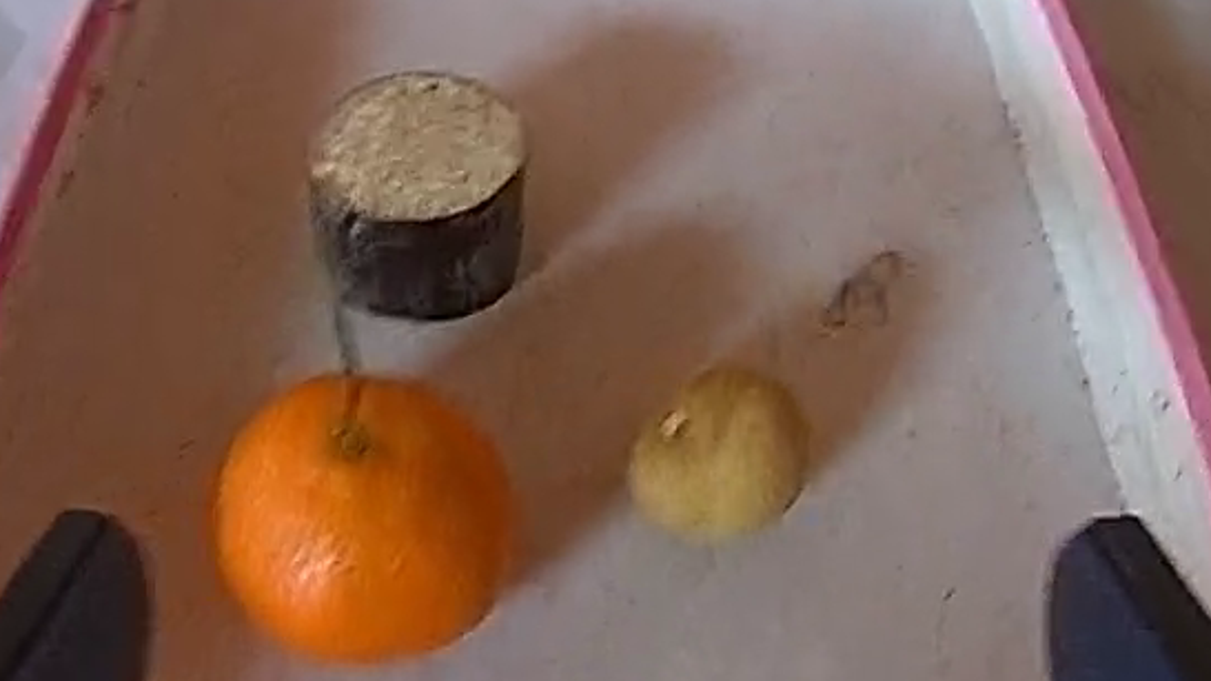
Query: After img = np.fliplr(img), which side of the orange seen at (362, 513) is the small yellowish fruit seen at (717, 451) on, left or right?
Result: left
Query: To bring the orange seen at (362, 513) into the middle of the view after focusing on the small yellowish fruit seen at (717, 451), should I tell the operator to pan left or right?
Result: left
